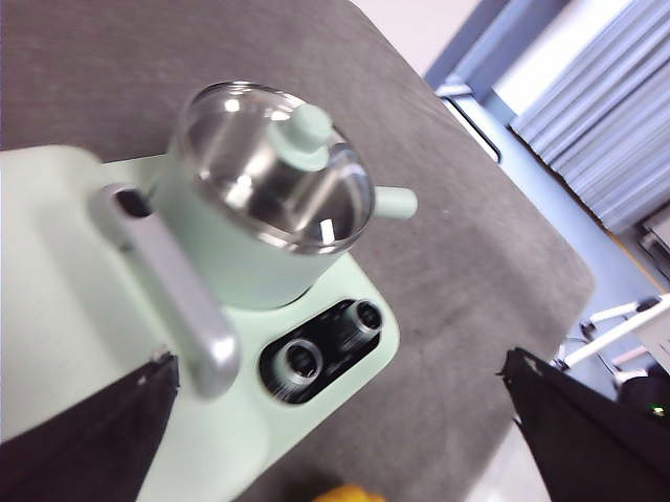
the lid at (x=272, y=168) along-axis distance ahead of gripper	0.243m.
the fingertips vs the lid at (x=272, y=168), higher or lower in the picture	Lower.
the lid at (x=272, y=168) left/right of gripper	Left.
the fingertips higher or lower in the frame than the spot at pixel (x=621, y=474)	Higher.
